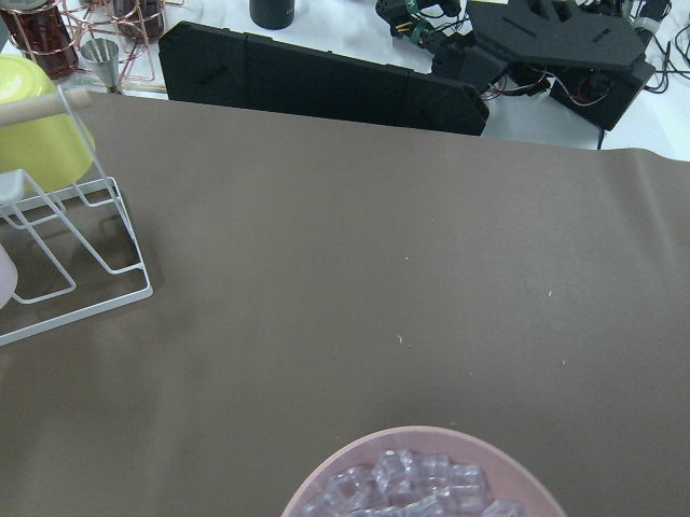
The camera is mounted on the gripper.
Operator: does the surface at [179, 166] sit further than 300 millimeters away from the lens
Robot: Yes
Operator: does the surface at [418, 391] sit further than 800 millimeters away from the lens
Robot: No
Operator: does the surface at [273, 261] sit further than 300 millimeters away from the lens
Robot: Yes
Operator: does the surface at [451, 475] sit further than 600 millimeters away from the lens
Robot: No
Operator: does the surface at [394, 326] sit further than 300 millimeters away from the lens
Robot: Yes
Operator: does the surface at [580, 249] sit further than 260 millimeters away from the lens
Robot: Yes
